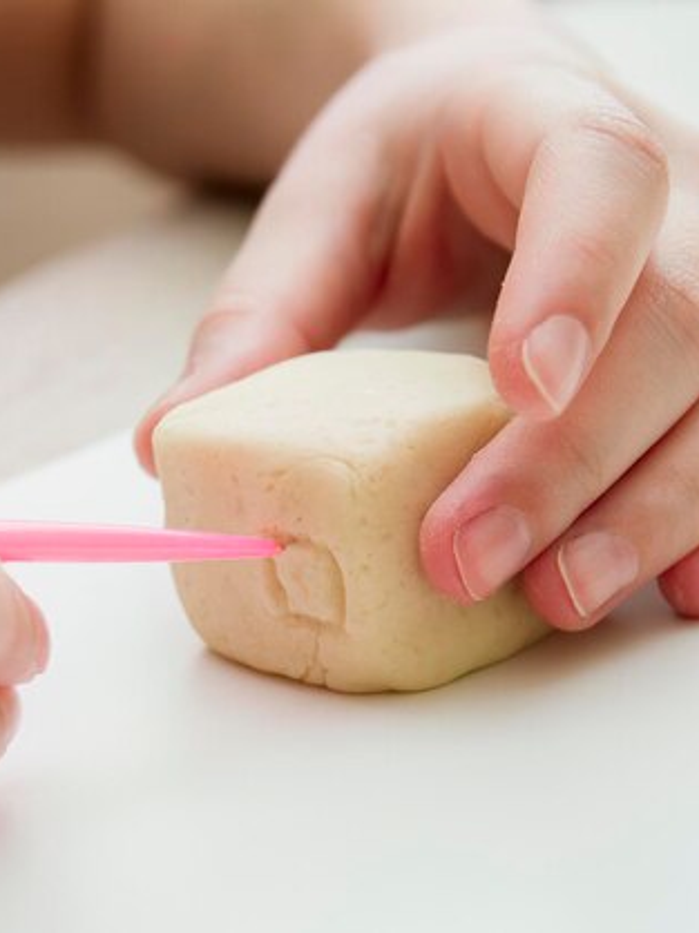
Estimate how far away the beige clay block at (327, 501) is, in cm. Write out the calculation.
Edge pixels: (190, 625), (546, 625)
Physical size ≈ 3.5 cm
Size in the image = 546 − 190 = 356 px
Focal length ≈ 2230 px
Depth = focal length × physical size ÷ size in the image = 2230 × 3.5 ÷ 356 = 21.9 cm
